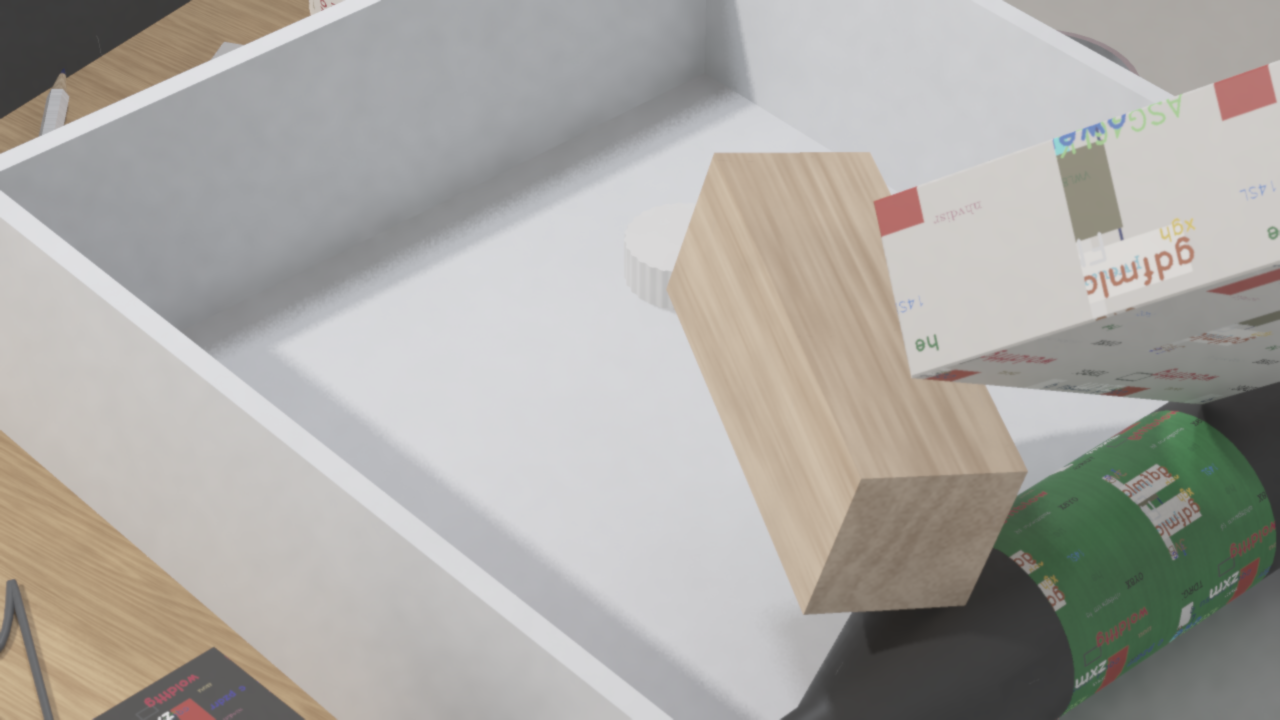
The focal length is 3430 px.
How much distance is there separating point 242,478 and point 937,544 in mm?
257

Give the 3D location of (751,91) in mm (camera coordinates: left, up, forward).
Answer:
(-51, 124, 1580)

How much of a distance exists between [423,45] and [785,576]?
29.8 centimetres

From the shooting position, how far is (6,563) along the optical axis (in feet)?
4.377

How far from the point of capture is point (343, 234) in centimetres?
148.5

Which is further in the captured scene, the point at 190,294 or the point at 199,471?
the point at 190,294

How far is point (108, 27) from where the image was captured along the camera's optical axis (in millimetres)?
1741

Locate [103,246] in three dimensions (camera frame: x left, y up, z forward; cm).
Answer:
(21.8, 4.6, 139.1)

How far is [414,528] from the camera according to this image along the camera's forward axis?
3.834 ft

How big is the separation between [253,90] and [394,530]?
0.302 meters

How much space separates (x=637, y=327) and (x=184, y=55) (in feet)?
0.990

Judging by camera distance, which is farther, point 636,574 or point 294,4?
point 294,4

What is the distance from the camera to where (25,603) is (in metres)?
1.316

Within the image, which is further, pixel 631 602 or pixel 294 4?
pixel 294 4

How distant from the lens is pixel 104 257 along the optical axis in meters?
1.394

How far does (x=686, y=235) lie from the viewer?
126.4 cm

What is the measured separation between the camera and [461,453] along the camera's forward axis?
1.383 m
